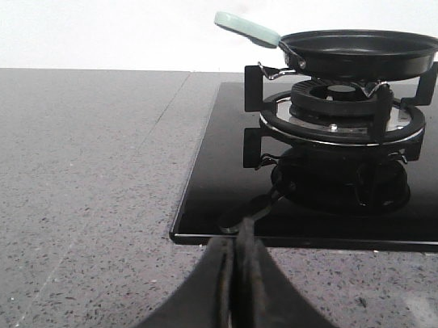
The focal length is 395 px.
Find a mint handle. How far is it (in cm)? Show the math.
Pixel: (247, 27)
Endpoints: (215, 17), (278, 42)
Apparent size = √((278 - 215)² + (42 - 17)²) = 68 px
Real size ≈ 6.2 cm
Distance from the camera = focal length · real size / apparent size = 395 · 6.2 / 68 = 36.0 cm
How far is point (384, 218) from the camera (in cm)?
27.3
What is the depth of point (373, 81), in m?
0.361
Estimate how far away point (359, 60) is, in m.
0.343
